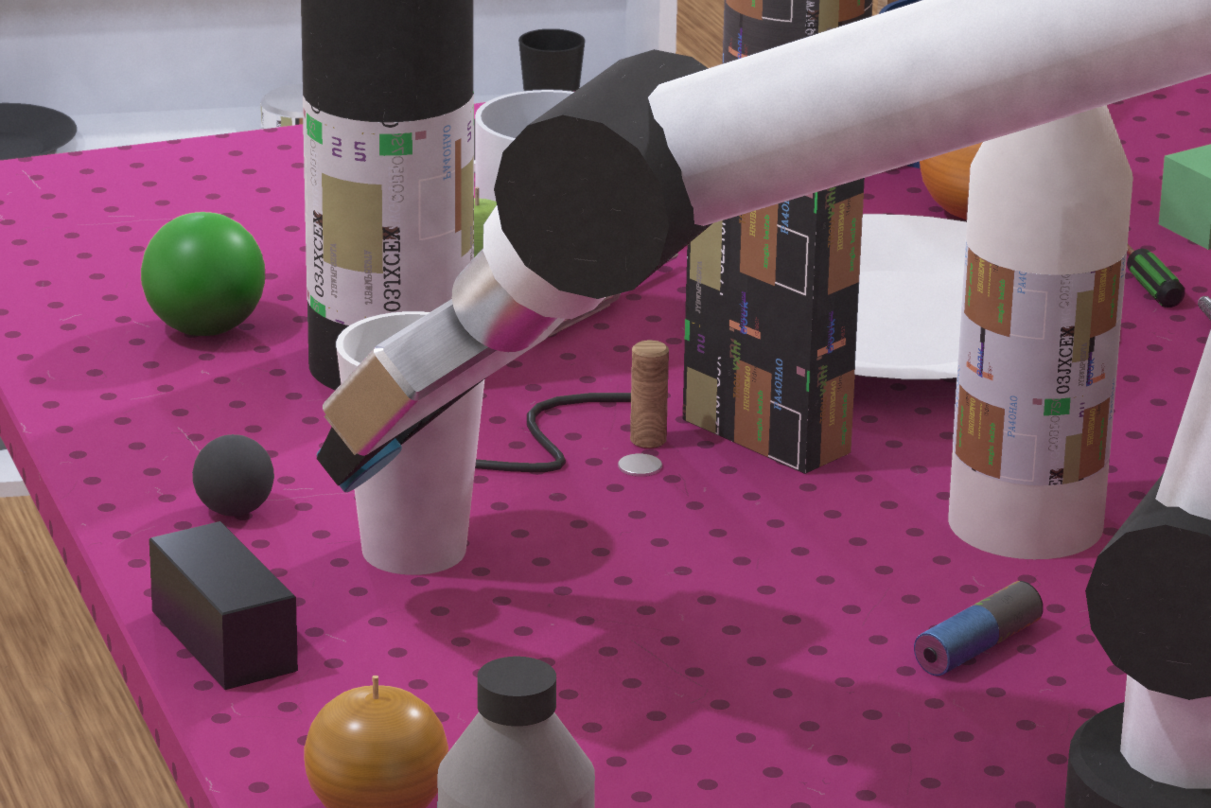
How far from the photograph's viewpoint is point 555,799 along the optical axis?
54.81 inches

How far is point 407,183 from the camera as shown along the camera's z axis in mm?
1880

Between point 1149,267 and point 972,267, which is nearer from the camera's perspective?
point 972,267

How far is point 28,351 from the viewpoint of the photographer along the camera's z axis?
6.489 ft

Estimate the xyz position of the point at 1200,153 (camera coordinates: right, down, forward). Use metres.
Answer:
(0.345, -0.145, 2.144)

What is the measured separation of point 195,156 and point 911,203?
1.416 ft

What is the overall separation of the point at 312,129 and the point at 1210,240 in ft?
1.81

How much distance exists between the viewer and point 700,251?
6.122 ft

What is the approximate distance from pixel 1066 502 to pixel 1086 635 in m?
0.08

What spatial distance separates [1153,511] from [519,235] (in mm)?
279

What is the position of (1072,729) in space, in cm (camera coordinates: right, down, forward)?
(20.7, 14.5, 164.0)

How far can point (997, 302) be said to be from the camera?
1734mm

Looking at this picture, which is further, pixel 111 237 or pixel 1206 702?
pixel 111 237

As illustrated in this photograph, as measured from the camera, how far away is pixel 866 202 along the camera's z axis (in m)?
2.18

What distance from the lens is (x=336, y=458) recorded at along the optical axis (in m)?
1.66

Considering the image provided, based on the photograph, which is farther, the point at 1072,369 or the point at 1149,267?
the point at 1149,267

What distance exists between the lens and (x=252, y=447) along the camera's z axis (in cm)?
179.6
